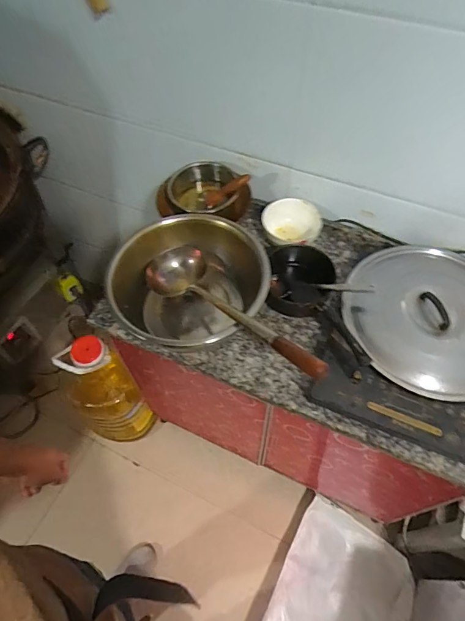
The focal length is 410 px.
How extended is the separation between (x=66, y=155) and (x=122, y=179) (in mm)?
157

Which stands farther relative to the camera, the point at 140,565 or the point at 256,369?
the point at 140,565

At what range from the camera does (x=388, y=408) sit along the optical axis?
0.67 m

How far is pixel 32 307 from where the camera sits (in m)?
1.34

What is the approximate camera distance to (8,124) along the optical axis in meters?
1.03

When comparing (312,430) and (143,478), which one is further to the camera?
(143,478)

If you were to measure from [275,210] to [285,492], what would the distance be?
2.898ft

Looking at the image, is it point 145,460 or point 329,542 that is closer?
point 329,542

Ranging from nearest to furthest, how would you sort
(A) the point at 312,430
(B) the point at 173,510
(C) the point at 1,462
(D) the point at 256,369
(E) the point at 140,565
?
(C) the point at 1,462, (D) the point at 256,369, (A) the point at 312,430, (E) the point at 140,565, (B) the point at 173,510

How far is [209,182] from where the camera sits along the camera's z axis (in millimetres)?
913

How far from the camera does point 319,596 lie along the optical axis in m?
1.16

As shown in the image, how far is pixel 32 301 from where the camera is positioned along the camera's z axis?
1323 millimetres

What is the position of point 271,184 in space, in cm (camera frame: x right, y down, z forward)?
(8.7, -28.2, 90.6)

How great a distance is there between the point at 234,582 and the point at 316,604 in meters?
0.24

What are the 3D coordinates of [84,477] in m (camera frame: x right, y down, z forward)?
(-0.491, 0.556, 1.350)

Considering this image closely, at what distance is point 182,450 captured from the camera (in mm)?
1360

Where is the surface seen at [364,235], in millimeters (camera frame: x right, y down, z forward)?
(289, -164, 887)

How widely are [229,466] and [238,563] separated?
0.899 ft

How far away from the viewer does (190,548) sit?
1.26 m

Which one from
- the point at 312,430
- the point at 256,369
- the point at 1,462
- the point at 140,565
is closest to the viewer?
the point at 1,462

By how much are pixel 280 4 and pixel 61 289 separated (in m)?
1.06

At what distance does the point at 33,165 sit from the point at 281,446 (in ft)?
3.14

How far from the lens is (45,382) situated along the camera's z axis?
4.730 ft
